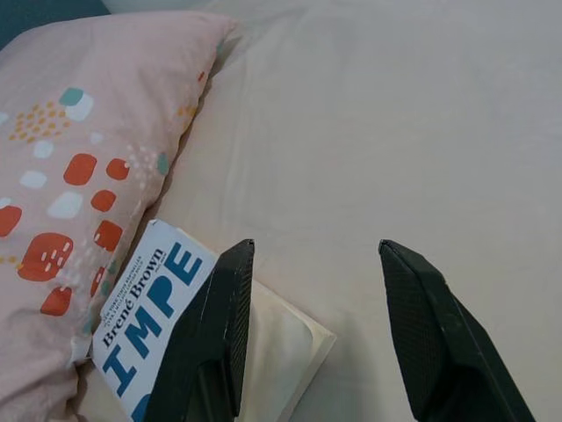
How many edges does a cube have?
Twelve edges
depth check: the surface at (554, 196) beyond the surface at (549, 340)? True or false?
true
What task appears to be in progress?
The gripper appears to be either reaching for or releasing a book beside a pillow.
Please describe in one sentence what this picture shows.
Two black gripper fingers are positioned above a pale sheet, near a book with blue lettering that lies against a pink patterned pillow.
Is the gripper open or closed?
The gripper is open.
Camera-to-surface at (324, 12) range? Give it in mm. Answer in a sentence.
It's 508 millimeters away.
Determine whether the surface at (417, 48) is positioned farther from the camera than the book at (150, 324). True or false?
true
